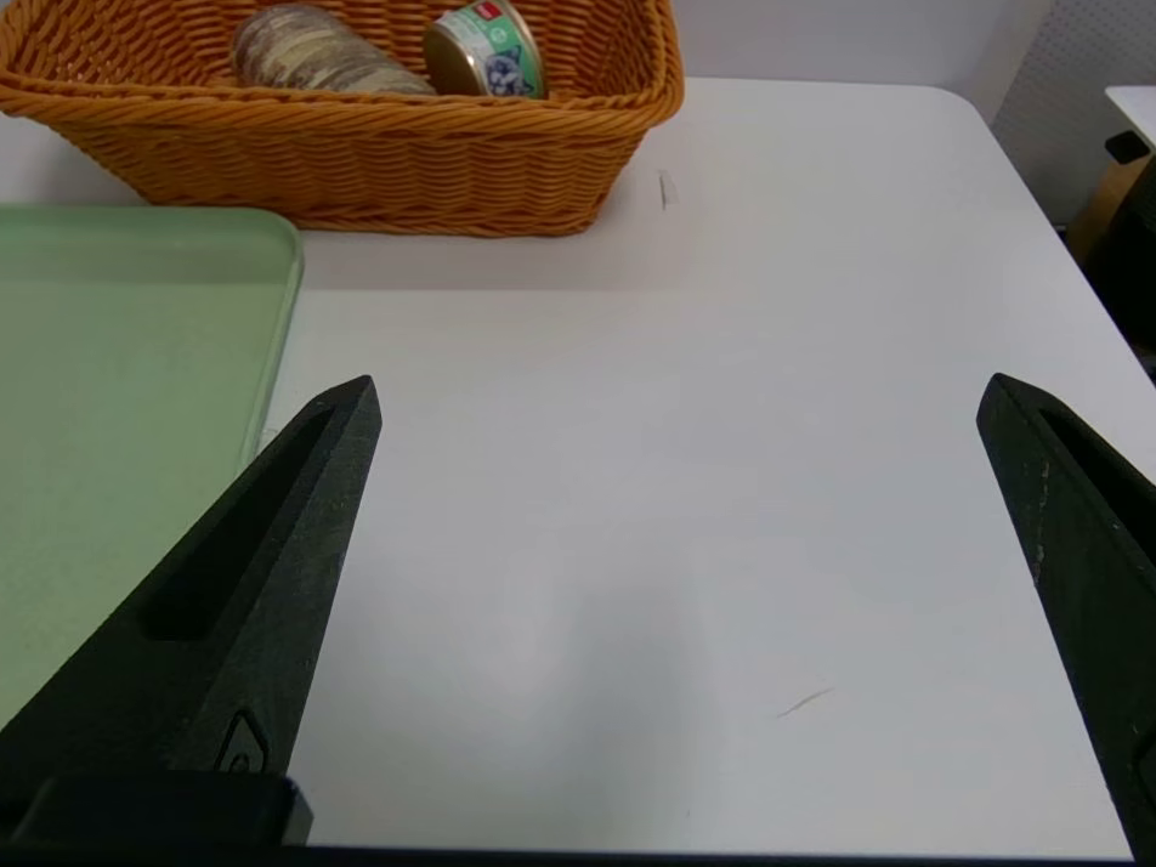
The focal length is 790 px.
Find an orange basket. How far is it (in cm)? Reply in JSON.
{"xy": [102, 63], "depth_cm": 38.3}
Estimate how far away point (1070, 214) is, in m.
1.639
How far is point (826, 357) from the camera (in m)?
0.372
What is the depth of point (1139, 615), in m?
0.087
